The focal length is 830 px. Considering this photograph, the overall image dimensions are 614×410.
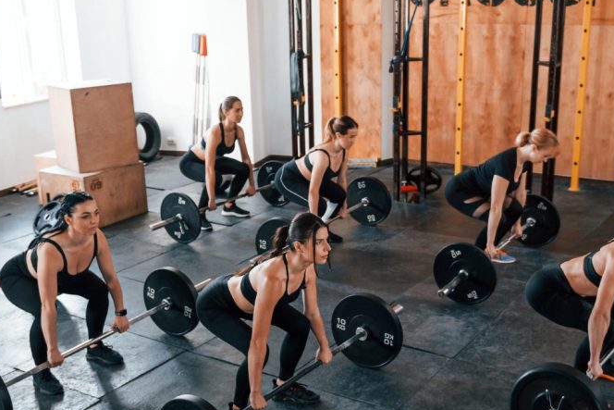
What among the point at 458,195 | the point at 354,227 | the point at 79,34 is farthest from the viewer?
the point at 79,34

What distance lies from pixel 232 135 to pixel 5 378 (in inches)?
107

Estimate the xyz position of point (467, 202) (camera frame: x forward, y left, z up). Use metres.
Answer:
(5.38, -1.04, 0.02)

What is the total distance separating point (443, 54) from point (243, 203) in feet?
7.64

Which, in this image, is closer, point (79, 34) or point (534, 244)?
point (534, 244)

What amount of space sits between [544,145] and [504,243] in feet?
2.69

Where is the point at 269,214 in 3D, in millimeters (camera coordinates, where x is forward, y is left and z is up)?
(6854, 311, -78)

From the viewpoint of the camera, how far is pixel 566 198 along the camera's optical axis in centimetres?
702

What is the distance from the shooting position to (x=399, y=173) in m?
6.98

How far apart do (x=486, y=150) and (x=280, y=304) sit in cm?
488

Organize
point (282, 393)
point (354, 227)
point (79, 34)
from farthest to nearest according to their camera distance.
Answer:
1. point (79, 34)
2. point (354, 227)
3. point (282, 393)

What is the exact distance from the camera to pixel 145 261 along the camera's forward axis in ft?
19.0

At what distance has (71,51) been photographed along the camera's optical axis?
8243 mm

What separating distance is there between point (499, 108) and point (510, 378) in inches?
162

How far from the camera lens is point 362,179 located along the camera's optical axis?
6258mm

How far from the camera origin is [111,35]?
8.59 metres

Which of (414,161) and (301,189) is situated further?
(414,161)

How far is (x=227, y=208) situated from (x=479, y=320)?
2838 millimetres

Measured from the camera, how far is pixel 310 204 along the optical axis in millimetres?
5473

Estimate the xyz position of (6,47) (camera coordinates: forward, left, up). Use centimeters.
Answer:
(769, 278, 145)

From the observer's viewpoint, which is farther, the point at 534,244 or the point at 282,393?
the point at 534,244

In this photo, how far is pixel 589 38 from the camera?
6.90 m

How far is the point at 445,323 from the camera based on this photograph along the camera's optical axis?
4.58 m
